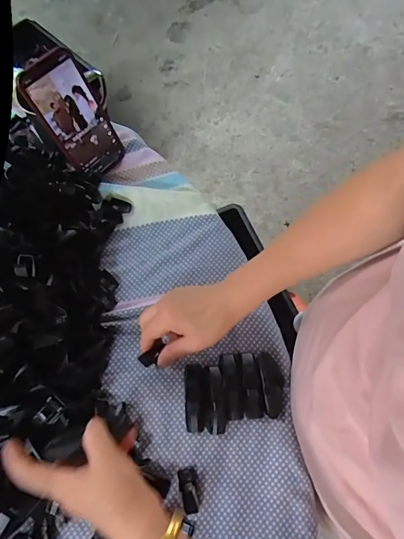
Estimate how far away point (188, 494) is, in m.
0.404
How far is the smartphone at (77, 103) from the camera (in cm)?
50.6
